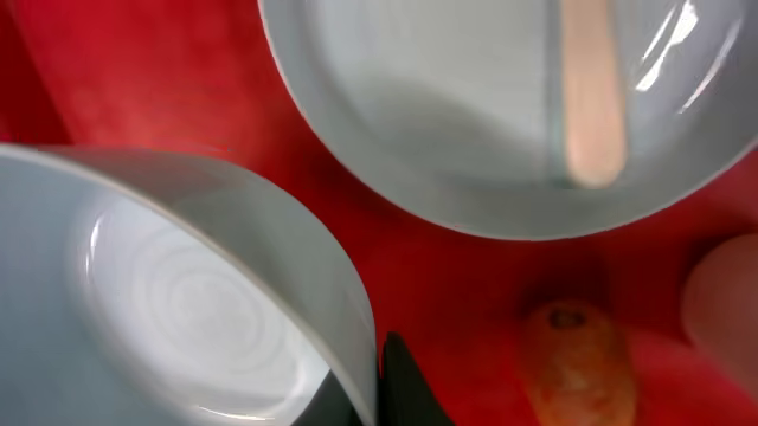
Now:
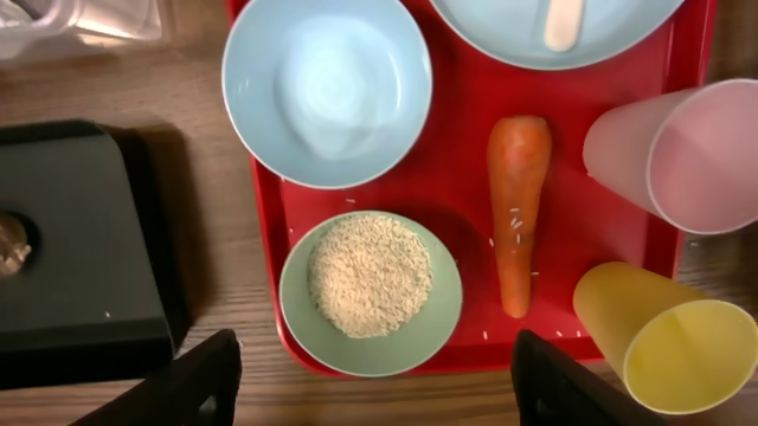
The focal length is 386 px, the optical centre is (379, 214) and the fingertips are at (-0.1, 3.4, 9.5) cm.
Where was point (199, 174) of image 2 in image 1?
out of view
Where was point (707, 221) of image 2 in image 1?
out of view
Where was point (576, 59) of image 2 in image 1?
[636, 194]
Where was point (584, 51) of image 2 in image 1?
[646, 174]
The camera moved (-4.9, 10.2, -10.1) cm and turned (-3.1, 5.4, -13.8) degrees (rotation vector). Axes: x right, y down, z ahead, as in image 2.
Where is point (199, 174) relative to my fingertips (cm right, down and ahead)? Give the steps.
Match in image 1: out of view, so can't triangulate
Depth by eye: about 28.1 cm
Right of the camera = (x - centre x) * depth / focal length = (199 - 379) * 28.1 / 386 = -13.1 cm
Down from the camera = (y - centre y) * depth / focal length = (174 - 214) * 28.1 / 386 = -2.9 cm
Offset = (right, down, depth) - fingertips = (-13.1, -2.9, 28.1) - (-0.1, 3.4, 9.5) = (-13.0, -6.3, 18.6) cm
Between the fingers? no
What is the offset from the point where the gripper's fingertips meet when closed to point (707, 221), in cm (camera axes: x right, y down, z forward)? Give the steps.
Match in image 1: out of view, so can't triangulate
Depth by eye: about 19.9 cm
Right of the camera: about 17.2 cm
Down from the camera: about 0.4 cm
Offset = (right, down, depth) - fingertips = (17.2, 0.4, 19.9) - (-0.1, 3.4, 9.5) = (17.3, -3.0, 10.4) cm
Between the fingers? no
